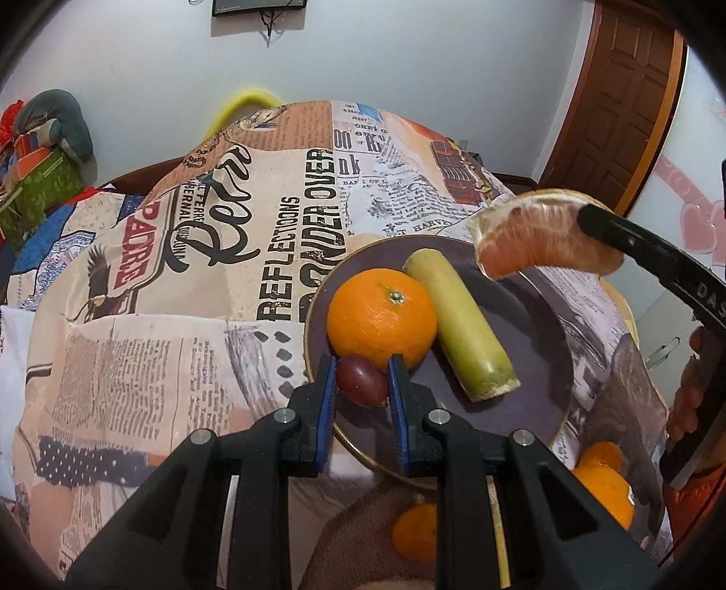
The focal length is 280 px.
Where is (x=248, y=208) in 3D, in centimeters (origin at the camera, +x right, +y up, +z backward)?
(-13.6, 10.0, -30.1)

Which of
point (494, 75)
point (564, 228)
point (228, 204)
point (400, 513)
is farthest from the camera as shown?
point (494, 75)

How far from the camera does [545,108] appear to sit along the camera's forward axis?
55.00 inches

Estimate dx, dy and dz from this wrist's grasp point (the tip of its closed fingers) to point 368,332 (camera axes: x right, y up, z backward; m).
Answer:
(0.002, 0.015, -0.007)

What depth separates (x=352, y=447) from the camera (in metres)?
0.12

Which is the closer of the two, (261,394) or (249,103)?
(261,394)

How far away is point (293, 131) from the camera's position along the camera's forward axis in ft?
1.34

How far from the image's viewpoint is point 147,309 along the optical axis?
15.6cm

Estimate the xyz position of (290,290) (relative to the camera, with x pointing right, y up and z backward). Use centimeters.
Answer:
(-5.3, 0.2, -19.5)

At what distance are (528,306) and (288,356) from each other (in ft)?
0.61

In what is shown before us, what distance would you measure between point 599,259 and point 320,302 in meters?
0.18

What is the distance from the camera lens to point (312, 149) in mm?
391

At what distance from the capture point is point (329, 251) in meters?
0.24

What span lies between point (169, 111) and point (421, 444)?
1481 millimetres

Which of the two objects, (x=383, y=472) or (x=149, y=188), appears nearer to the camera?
(x=383, y=472)

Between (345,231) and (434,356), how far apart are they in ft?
0.52

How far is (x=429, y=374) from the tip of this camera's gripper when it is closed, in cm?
6.0

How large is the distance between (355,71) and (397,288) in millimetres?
1380

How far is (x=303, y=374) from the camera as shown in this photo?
156mm

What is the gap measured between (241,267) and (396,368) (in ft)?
0.52

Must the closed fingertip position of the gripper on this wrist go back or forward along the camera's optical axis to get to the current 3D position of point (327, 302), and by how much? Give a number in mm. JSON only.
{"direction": "forward", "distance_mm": 50}

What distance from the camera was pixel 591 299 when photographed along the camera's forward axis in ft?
0.86

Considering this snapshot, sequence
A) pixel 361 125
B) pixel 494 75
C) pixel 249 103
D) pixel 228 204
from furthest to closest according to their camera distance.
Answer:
pixel 494 75
pixel 249 103
pixel 361 125
pixel 228 204

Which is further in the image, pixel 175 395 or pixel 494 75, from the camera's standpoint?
pixel 494 75

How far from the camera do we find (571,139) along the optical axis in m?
1.41

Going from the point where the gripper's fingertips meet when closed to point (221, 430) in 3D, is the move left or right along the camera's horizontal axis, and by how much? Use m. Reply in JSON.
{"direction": "left", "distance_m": 0.076}

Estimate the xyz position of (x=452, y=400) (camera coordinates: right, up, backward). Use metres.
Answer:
(0.055, -0.067, -0.159)
